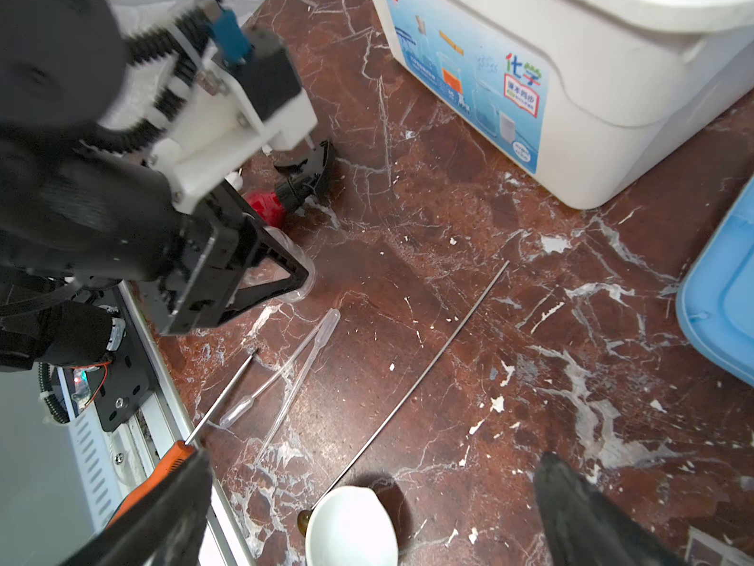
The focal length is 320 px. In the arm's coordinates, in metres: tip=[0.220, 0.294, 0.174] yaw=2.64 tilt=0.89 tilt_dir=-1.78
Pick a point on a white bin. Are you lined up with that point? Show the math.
White bin: pixel (585, 79)
Spot straight below the gripper: (440, 434)
Offset right in the image ≈ 0.097 m
Offset up in the image ≈ 0.148 m
Image right, in the arm's axes = (cos(yaw), sin(yaw)) = (cos(2.64), sin(2.64)) = (-0.877, 0.481)
Image up, in the arm's axes = (-sin(yaw), cos(yaw)) = (-0.481, -0.877)
Move = offset right · image right + offset up · image up = 0.097 · (-0.877, 0.481) + 0.148 · (-0.481, -0.877) = (-0.156, -0.083) m
Target = tip + move = (0.220, 0.294) + (-0.156, -0.083) = (0.064, 0.211) m
Length of the move = √((-0.156)² + (-0.083)²) = 0.177 m
Lined up (within 0.02 m)? 0.177 ≥ 0.02, so no
